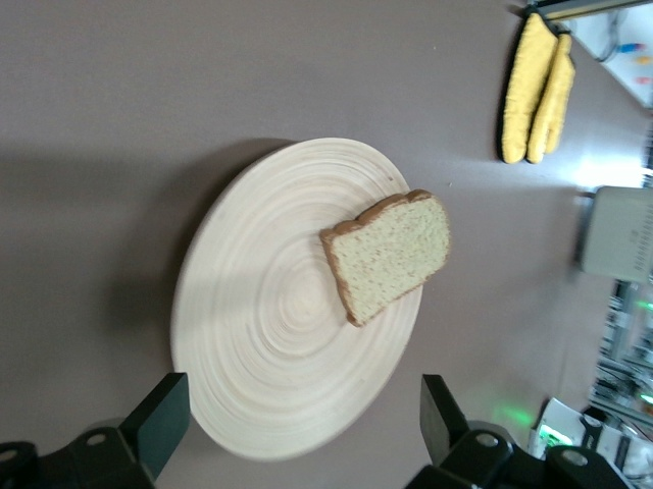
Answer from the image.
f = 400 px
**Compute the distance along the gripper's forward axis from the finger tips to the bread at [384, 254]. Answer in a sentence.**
The approach-axis offset between the TCP and the bread at [384, 254] is 10.1 in.

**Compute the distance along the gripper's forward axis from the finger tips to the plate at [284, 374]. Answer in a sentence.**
The approach-axis offset between the TCP and the plate at [284, 374] is 8.5 in.

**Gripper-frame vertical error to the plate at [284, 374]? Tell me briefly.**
Go 3.2 in down.

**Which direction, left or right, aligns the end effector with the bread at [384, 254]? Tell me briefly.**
The bread at [384, 254] is positioned to the gripper's right.

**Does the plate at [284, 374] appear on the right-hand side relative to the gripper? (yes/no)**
no

